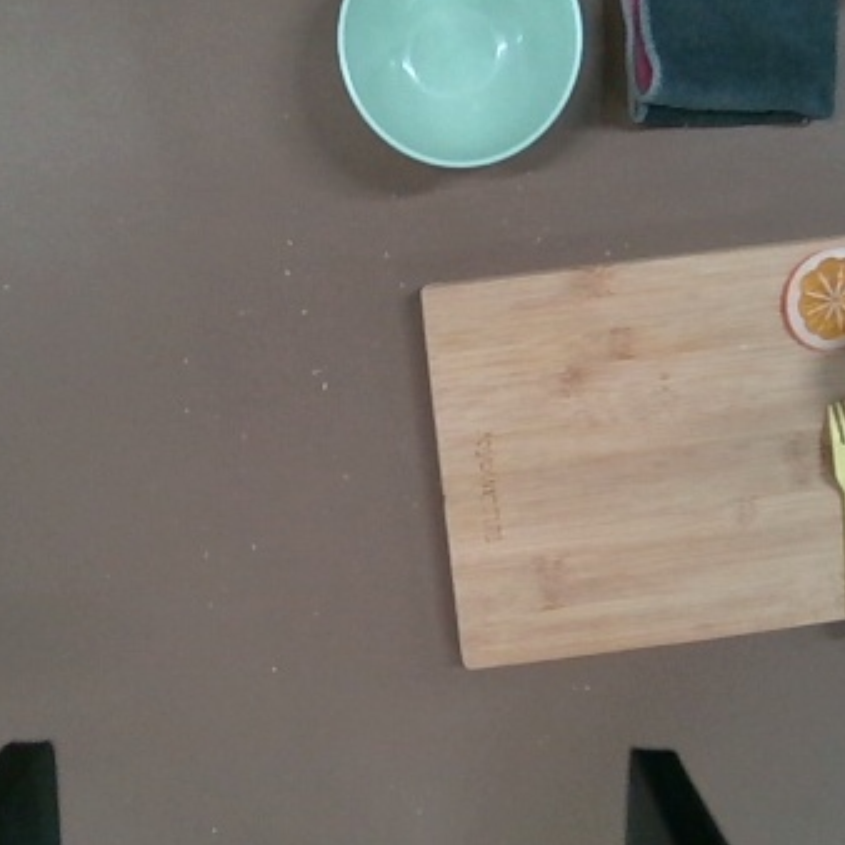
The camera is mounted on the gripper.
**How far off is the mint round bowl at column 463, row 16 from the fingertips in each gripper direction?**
Right: 1.5 inches; up: 9.0 inches; forward: 14.3 inches.

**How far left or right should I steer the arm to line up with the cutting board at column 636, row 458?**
Right: 5.7 inches.

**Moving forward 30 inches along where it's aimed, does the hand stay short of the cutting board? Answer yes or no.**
No.

